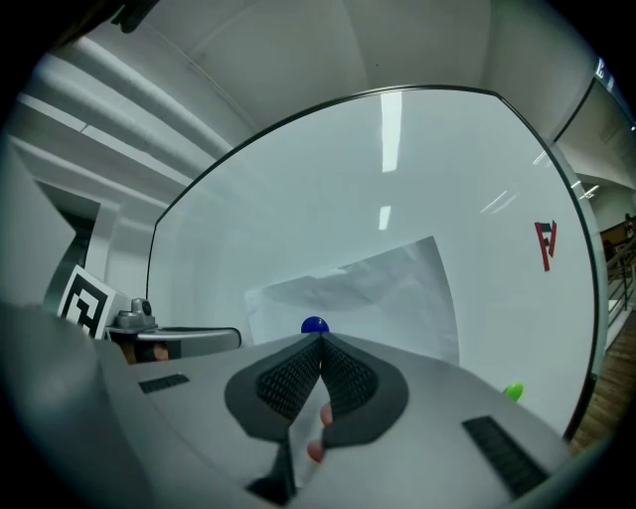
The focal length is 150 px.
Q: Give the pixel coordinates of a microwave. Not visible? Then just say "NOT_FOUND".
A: NOT_FOUND
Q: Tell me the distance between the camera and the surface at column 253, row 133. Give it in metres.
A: 1.354 metres
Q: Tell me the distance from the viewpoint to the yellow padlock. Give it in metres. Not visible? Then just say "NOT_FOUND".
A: NOT_FOUND
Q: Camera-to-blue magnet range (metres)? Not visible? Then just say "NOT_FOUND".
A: 0.140 metres
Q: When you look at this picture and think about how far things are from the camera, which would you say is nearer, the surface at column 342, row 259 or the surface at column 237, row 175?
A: the surface at column 342, row 259
